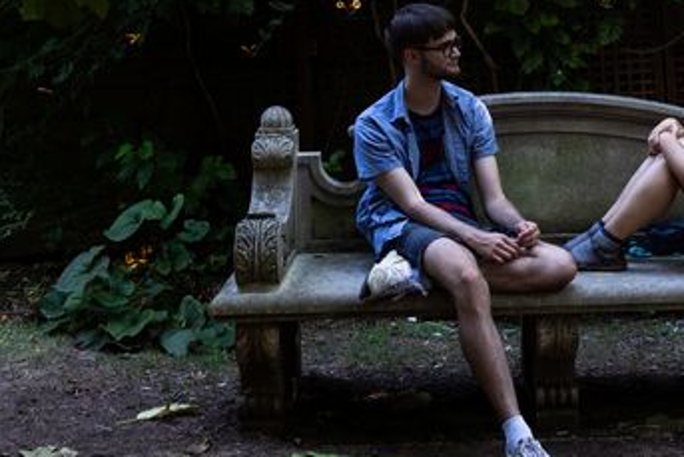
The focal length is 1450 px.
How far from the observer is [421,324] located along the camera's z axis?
286 inches

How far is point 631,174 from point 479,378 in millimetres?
1544

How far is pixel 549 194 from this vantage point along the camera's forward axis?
19.9 feet

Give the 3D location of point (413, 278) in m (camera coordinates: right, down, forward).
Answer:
(0.25, 0.17, 5.09)

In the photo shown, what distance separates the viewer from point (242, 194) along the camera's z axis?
7896mm

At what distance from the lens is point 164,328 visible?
22.9ft

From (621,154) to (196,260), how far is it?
8.30 feet

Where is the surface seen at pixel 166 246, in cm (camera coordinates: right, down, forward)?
(-86, 8, 734)

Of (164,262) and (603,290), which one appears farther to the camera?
(164,262)

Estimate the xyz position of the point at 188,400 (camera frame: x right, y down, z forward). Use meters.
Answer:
(-0.61, 0.68, 5.97)

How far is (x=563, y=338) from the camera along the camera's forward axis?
5.24m

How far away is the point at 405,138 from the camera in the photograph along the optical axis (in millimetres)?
5393

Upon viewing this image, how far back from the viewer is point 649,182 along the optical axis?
5349 mm

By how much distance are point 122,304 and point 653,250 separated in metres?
2.61

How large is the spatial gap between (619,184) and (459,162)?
2.99 ft

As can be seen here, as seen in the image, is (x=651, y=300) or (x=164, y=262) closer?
(x=651, y=300)

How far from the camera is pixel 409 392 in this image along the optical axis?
19.4 feet

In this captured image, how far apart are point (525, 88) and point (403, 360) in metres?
1.78

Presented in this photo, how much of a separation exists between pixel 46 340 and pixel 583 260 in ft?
9.38

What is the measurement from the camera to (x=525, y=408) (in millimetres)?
5545
